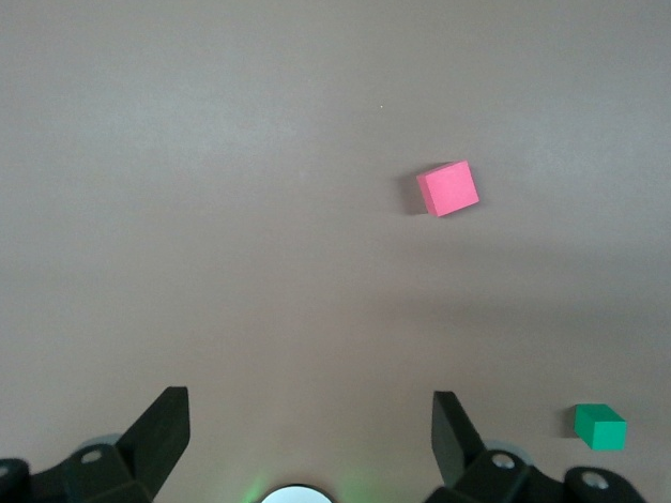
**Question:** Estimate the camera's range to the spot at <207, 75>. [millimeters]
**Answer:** Approximately 594 millimeters.

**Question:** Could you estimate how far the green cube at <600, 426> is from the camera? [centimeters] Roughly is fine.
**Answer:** Approximately 63 centimeters.

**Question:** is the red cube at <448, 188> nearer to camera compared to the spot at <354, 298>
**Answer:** Yes.

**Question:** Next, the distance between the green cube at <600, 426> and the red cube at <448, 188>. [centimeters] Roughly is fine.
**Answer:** Approximately 44 centimeters.

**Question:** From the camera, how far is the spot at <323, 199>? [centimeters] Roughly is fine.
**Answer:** Approximately 62 centimeters.

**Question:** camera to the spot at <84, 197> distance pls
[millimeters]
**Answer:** Approximately 627 millimeters.

